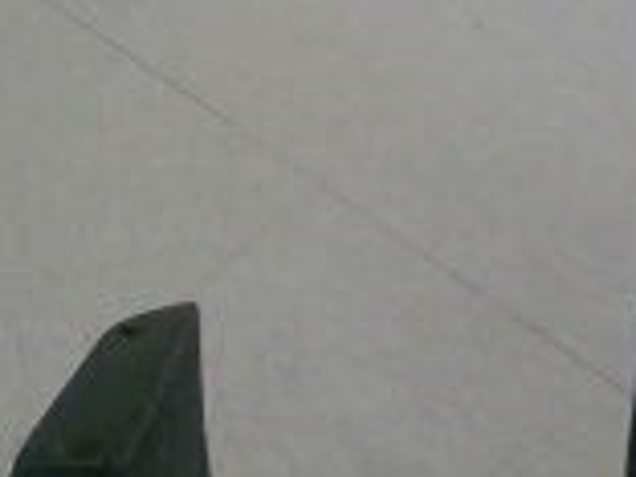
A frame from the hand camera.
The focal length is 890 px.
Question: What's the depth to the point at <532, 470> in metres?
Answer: 0.147 m.

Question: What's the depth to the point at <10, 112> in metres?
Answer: 0.208 m.

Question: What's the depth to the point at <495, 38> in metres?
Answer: 0.213 m.

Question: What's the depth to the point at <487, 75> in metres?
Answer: 0.206 m.

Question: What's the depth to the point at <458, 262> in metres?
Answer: 0.174 m.

